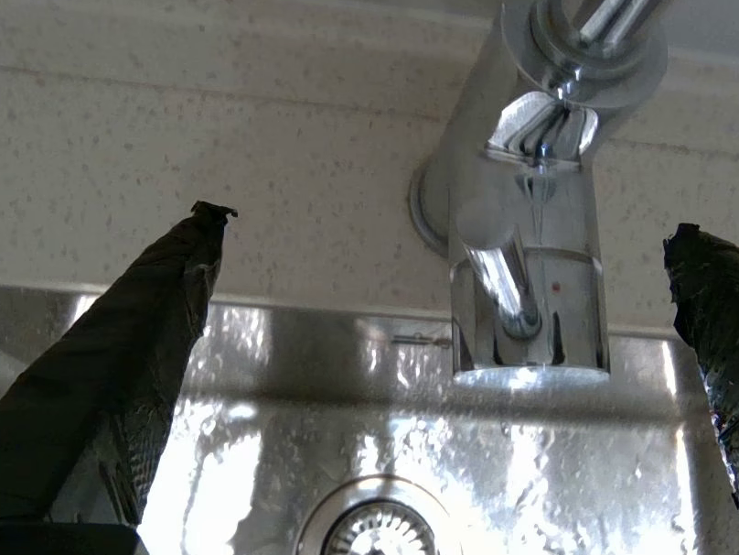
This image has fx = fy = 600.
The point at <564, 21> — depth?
Roughly 0.154 meters from the viewpoint.

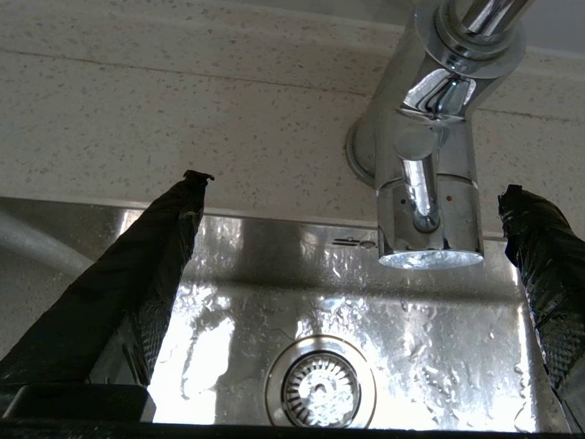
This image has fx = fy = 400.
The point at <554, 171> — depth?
Roughly 0.267 meters from the viewpoint.

